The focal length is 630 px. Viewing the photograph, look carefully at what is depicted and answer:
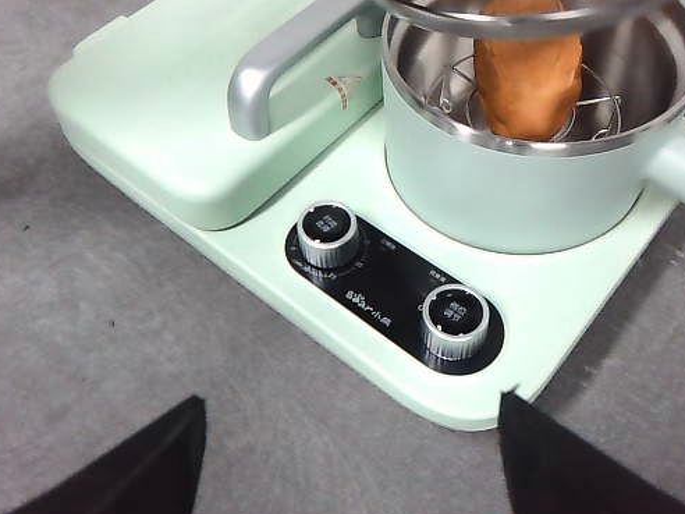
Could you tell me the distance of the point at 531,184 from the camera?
0.297m

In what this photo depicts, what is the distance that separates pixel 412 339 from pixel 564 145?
4.67 inches

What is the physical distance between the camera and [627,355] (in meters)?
0.369

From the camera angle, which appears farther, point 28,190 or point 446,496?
point 28,190

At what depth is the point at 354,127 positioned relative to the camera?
16.08 inches

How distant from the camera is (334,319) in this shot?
0.330 metres

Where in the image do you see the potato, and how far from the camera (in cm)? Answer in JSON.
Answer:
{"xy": [529, 59], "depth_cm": 31.2}

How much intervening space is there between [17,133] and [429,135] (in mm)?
367

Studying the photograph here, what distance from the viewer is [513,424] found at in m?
0.108

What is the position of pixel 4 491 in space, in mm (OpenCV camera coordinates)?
(-186, 129, 348)

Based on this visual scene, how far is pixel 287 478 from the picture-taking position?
1.122 ft

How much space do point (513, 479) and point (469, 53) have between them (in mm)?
304

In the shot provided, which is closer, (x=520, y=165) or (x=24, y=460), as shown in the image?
(x=520, y=165)

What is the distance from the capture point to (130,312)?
1.336ft

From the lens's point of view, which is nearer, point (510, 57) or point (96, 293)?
point (510, 57)

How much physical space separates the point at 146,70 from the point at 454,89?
0.194 m

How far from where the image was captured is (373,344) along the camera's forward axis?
0.321 m

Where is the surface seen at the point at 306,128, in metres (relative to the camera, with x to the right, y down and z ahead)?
(-0.021, -0.076, 0.372)
